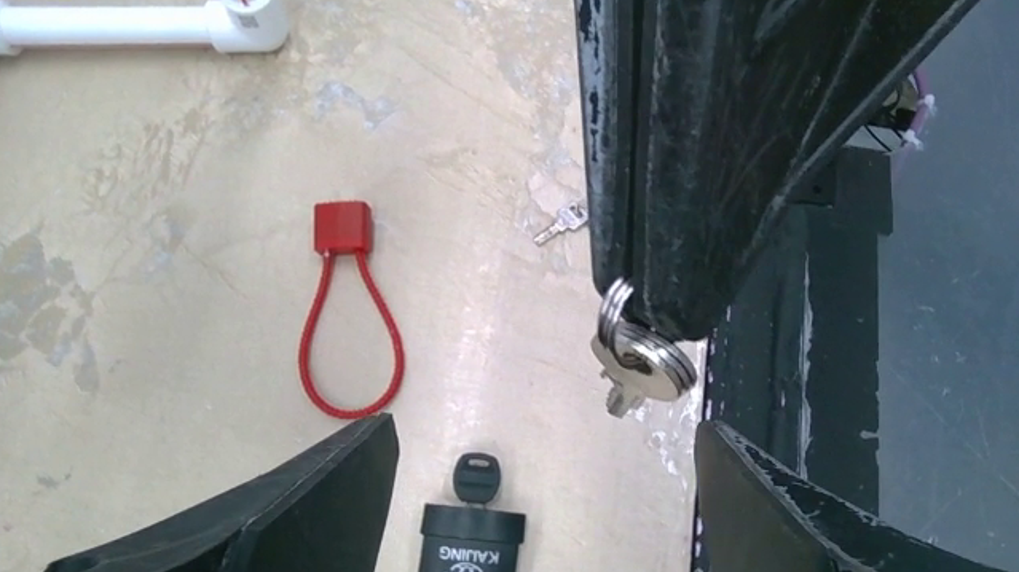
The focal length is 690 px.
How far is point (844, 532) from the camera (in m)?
0.09
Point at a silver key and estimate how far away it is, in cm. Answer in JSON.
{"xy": [651, 373], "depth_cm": 9.2}
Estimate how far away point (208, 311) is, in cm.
42.1
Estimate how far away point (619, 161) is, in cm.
8.3
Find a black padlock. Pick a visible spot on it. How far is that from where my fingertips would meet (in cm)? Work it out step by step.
Where the fingertips would meet: at (543, 435), depth: about 14.8 cm
Black padlock: at (472, 532), depth: about 36.8 cm
Ahead = object depth - fingertip depth = 36.8 - 14.8 = 22.0 cm
Right of the fingertips: about -5.0 cm
Down from the fingertips: about 8.9 cm
Total distance = sqrt(ahead^2 + right^2 + down^2) = sqrt(22.0^2 + (-5.0)^2 + 8.9^2) = 24.3 cm
